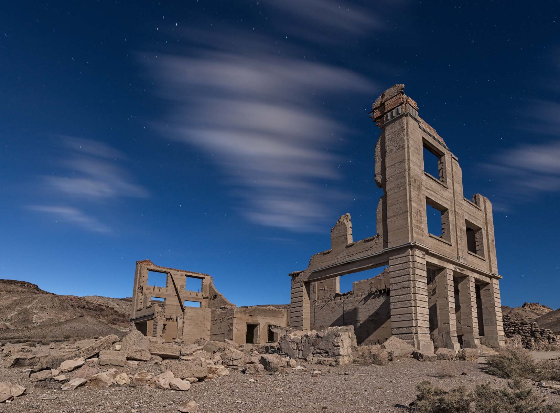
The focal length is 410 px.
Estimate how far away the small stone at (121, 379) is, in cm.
814.1
